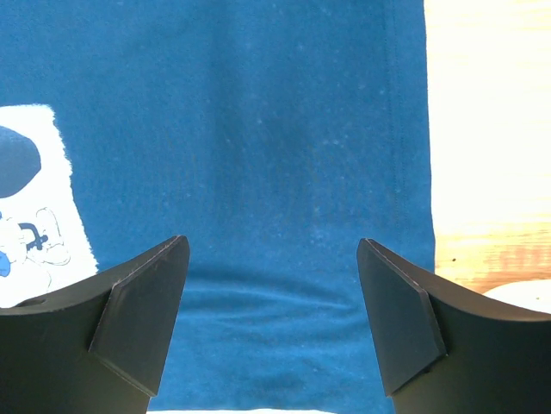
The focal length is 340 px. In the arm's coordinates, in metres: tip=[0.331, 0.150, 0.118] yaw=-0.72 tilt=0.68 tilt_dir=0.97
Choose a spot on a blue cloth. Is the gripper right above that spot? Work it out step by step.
Blue cloth: pixel (256, 128)
Where the gripper would land: (287, 201)
Gap right in the picture ≈ -0.023 m
Gap up in the picture ≈ 0.053 m
Picture right, in the arm's axes = (cos(yaw), sin(yaw)) = (cos(-0.72), sin(-0.72)) = (0.752, -0.659)
Picture up, in the arm's axes = (-sin(yaw), cos(yaw)) = (0.659, 0.752)
Move = gap right × picture right + gap up × picture up = -0.023 × (0.752, -0.659) + 0.053 × (0.659, 0.752) = (0.018, 0.055) m
Target = tip + move = (0.331, 0.150) + (0.018, 0.055) = (0.349, 0.205) m
Length of the move = √(0.018² + 0.055²) = 0.058 m
Lined up (within 0.02 m)? 0.058 ≥ 0.02, so no
